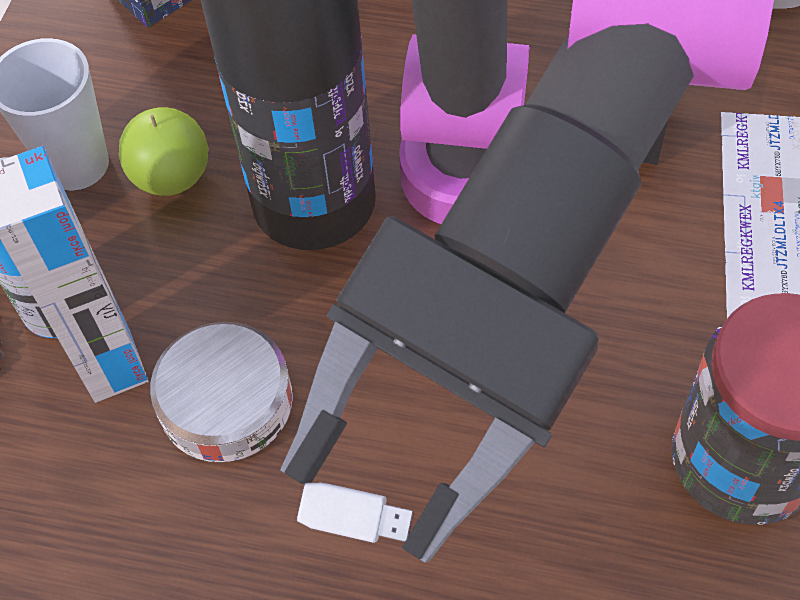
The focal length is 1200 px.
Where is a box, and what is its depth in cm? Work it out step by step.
Pixel: (65, 275)
Edges: (31, 291), (96, 260)
Apparent size = √((96 - 31)² + (291 - 260)²) = 72 px
Actual size ≈ 3.8 cm
Distance from the camera = focal length · actual size / apparent size = 1200 · 3.8 / 72 = 63.3 cm
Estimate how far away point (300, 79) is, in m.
0.68
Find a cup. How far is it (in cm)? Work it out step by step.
Pixel: (60, 126)
Edges: (33, 40), (66, 189)
Apparent size = √((66 - 33)² + (189 - 40)²) = 153 px
Actual size ≈ 10.7 cm
Distance from the camera = focal length · actual size / apparent size = 1200 · 10.7 / 153 = 83.9 cm
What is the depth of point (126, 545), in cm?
72.0
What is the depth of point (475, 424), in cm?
75.2
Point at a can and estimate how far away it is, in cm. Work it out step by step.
Pixel: (222, 391)
Edges: (196, 327), (248, 456)
Apparent size = √((248 - 196)² + (456 - 327)²) = 139 px
Actual size ≈ 8.8 cm
Distance from the camera = focal length · actual size / apparent size = 1200 · 8.8 / 139 = 76.0 cm
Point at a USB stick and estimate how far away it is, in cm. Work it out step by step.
Pixel: (352, 513)
Edges: (301, 502), (410, 526)
Apparent size = √((410 - 301)² + (526 - 502)²) = 112 px
Actual size ≈ 4.4 cm
Distance from the camera = focal length · actual size / apparent size = 1200 · 4.4 / 112 = 47.1 cm
